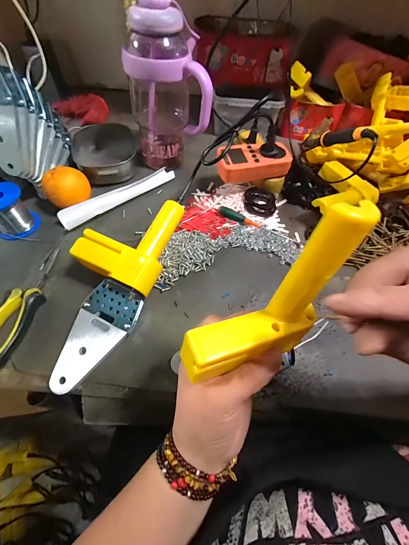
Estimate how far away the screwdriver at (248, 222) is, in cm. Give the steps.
Opposite edges: (218, 208), (299, 245)
Physical size across the view ≈ 15.5 cm
Apparent size = √((299 - 218)² + (245 - 208)²) = 89 px
Focal length ≈ 250 px
Depth = focal length · physical size / apparent size = 250 · 15.5 / 89 = 43.5 cm
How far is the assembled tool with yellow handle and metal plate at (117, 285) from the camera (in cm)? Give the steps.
Opposite edges: (166, 201), (75, 388)
Physical size across the view ≈ 27.9 cm
Apparent size = √((166 - 75)² + (388 - 201)²) = 208 px
Depth = focal length · physical size / apparent size = 250 · 27.9 / 208 = 33.5 cm
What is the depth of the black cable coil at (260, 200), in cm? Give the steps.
Opposite edges: (243, 202), (275, 202)
Physical size across the view ≈ 6.0 cm
Apparent size = 275 - 243 = 32 px
Depth = focal length · physical size / apparent size = 250 · 6.0 / 32 = 46.9 cm
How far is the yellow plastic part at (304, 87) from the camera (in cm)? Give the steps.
Opposite edges: (296, 60), (328, 106)
Physical size across the view ≈ 12.5 cm
Apparent size = √((328 - 296)² + (106 - 60)²) = 56 px
Depth = focal length · physical size / apparent size = 250 · 12.5 / 56 = 55.8 cm
